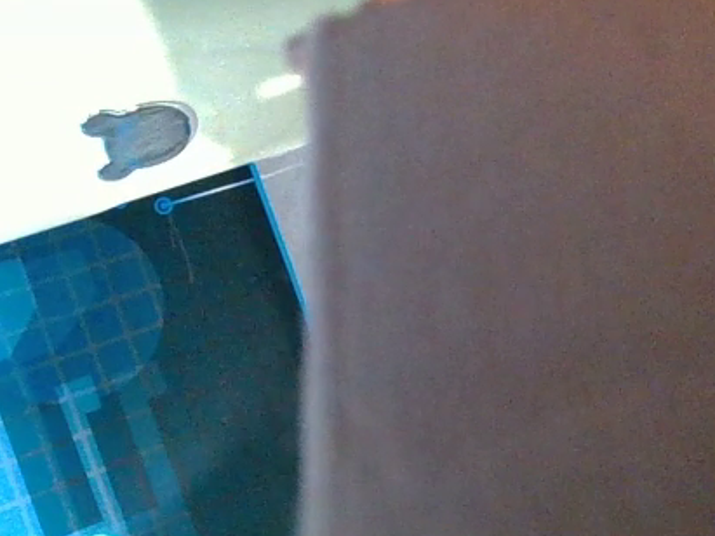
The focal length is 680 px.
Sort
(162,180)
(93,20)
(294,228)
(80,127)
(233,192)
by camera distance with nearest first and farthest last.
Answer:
(93,20)
(80,127)
(162,180)
(294,228)
(233,192)

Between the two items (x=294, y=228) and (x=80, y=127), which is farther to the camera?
(x=294, y=228)

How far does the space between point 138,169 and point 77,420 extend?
0.446m

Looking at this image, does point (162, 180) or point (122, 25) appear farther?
point (162, 180)

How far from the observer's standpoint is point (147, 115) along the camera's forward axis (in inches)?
9.48

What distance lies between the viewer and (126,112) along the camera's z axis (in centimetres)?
23.5

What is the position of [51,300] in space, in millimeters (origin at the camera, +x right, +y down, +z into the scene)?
(-292, 31, 647)

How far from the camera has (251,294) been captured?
70.0 centimetres

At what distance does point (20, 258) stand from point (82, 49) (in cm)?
50.4

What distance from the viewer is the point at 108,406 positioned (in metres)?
0.644

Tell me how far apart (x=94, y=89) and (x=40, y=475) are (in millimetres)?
514

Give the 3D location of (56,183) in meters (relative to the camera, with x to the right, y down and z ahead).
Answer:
(-0.111, -0.031, 0.254)

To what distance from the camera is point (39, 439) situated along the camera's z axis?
623 millimetres

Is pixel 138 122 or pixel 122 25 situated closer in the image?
pixel 122 25

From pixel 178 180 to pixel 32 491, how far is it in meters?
0.461

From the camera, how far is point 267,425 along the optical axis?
68.0cm

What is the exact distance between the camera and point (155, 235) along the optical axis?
68.6cm

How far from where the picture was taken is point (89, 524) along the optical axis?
0.620 metres

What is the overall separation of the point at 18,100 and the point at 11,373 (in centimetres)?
49.5

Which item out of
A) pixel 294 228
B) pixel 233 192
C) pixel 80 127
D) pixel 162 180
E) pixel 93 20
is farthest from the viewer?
pixel 233 192

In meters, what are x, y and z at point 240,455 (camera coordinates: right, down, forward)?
(-0.116, 0.186, 0.668)

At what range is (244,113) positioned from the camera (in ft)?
0.867

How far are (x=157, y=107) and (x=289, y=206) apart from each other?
345mm
